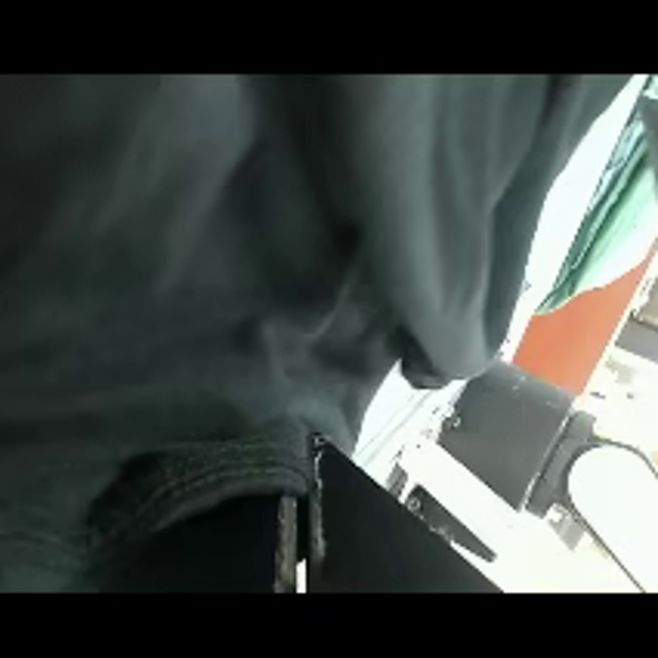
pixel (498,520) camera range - 0.45 m.
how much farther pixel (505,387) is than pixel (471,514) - 0.08 m.
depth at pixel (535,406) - 0.51 m.
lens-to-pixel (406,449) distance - 0.47 m.
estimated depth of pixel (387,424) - 0.41 m.
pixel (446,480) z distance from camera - 0.47 m.
